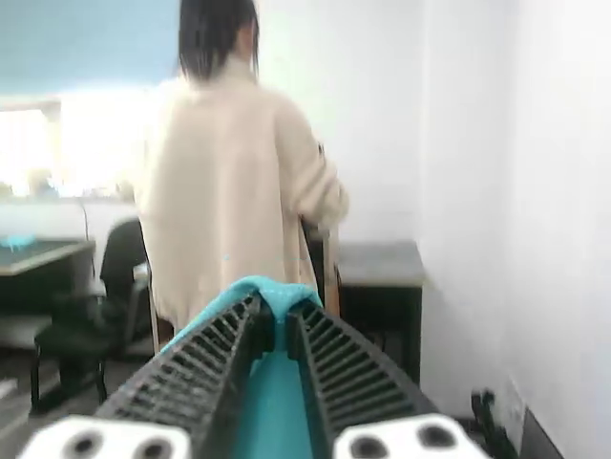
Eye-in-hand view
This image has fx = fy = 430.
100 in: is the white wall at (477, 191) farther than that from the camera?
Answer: no
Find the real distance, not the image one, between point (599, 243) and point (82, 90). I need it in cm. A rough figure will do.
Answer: about 224 cm
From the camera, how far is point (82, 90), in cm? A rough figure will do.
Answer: about 217 cm
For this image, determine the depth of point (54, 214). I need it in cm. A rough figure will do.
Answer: about 242 cm
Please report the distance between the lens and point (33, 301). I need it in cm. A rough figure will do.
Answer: about 235 cm
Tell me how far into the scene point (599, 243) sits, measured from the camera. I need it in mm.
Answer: about 1000 mm
